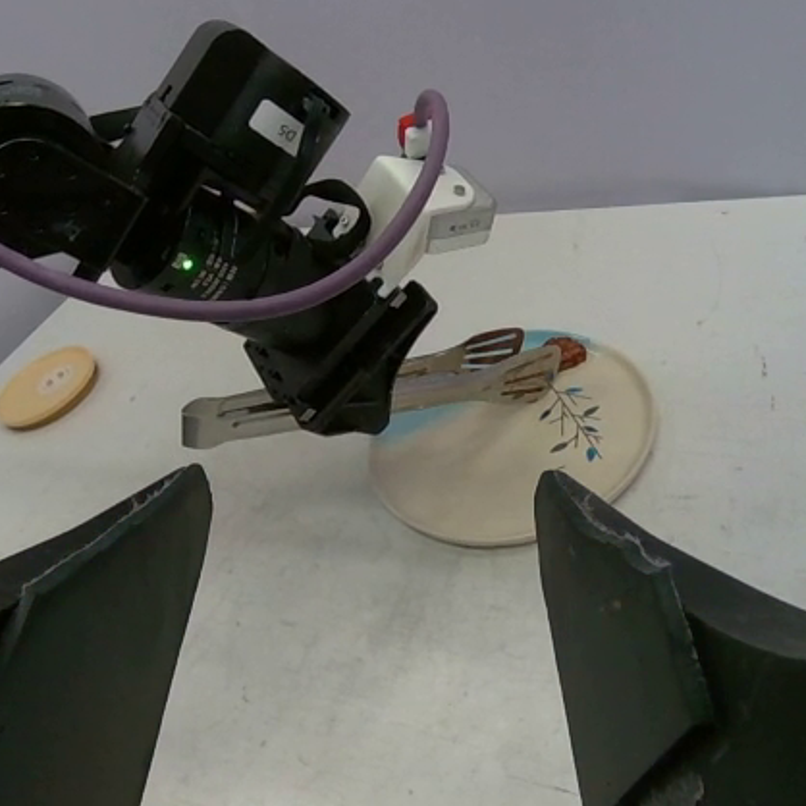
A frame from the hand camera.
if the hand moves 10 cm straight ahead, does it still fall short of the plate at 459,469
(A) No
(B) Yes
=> (B) Yes
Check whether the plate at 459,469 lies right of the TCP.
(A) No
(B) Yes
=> (B) Yes
